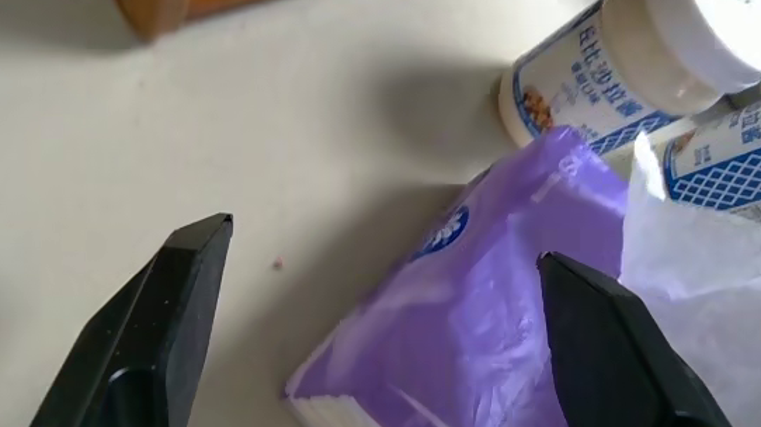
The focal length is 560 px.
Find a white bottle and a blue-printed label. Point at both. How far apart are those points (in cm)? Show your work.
White bottle: at (690, 30), depth ≈ 16.8 cm
Blue-printed label: at (566, 83), depth ≈ 20.7 cm
Gap in the image plane ≈ 2.4 cm
Depth gap = 20.7 − 16.8 = 3.9 cm
Total distance = √(gap in the image plane² + depth gap²) = √(2.4² + 3.9²) = 4.6 cm
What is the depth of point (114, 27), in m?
0.185
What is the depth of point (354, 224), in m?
0.192
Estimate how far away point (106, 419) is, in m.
0.065
